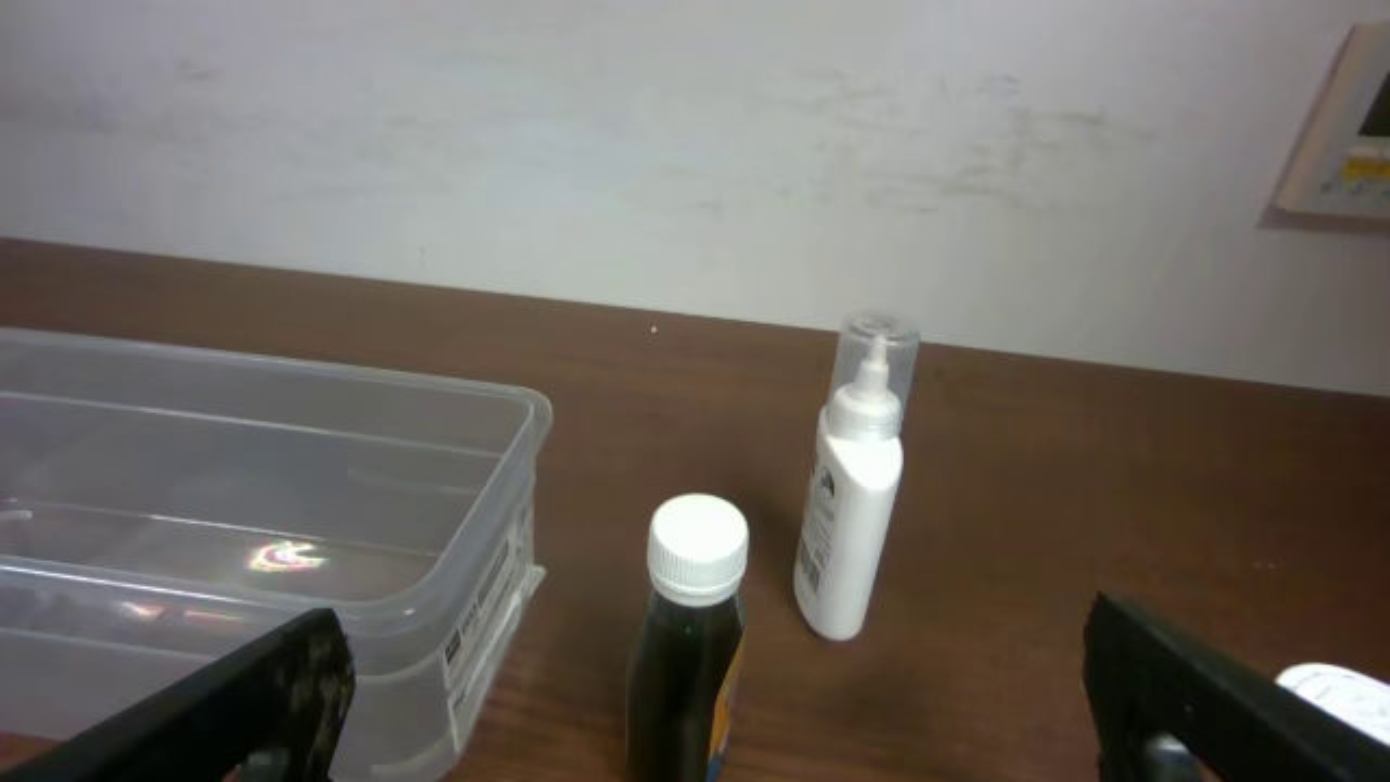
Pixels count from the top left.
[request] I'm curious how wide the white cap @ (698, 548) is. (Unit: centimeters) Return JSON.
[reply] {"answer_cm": 2.9}
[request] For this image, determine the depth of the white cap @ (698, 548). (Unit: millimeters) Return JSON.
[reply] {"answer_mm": 205}
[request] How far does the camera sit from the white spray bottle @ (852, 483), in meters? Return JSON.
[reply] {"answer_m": 0.278}
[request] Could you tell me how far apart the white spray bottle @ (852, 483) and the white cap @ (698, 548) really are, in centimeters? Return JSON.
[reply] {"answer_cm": 9.6}
